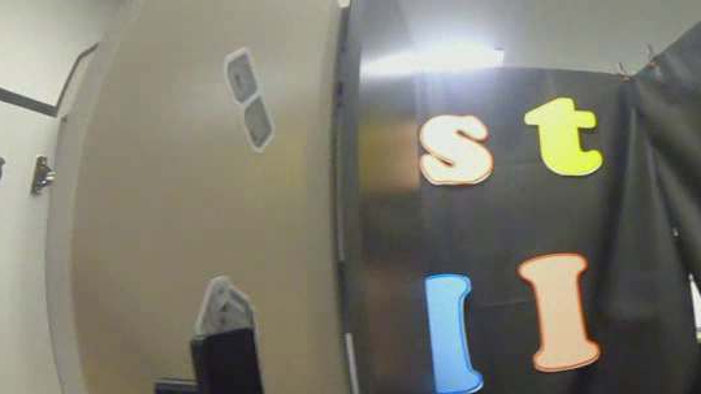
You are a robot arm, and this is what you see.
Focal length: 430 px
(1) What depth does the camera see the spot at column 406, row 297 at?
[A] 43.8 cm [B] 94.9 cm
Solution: A
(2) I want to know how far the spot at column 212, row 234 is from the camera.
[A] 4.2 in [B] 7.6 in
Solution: B
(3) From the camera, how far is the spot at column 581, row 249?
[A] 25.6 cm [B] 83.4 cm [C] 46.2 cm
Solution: B
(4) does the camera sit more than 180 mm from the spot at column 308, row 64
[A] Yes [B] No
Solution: A
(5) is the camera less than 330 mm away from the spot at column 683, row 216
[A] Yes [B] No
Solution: B
